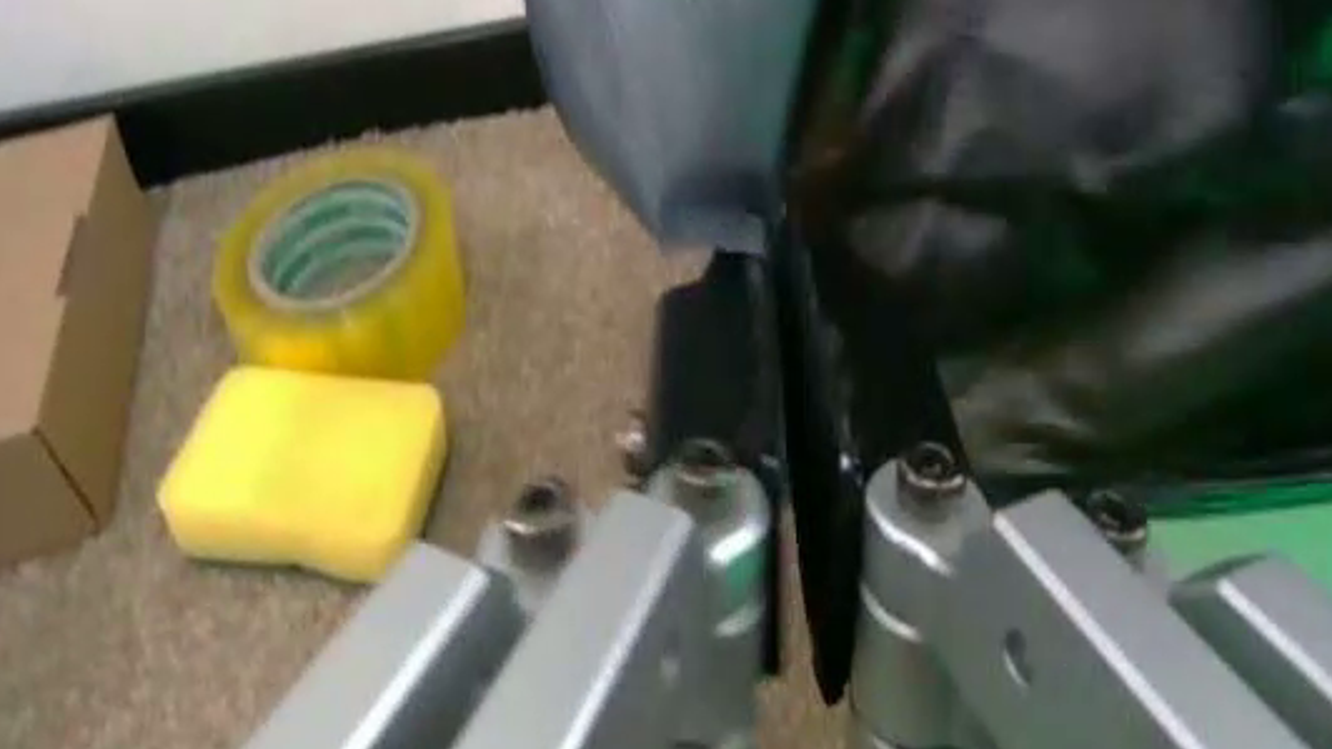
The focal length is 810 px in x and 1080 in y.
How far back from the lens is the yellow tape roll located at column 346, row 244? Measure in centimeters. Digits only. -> 46.7
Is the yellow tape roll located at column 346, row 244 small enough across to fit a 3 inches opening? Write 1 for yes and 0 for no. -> 0
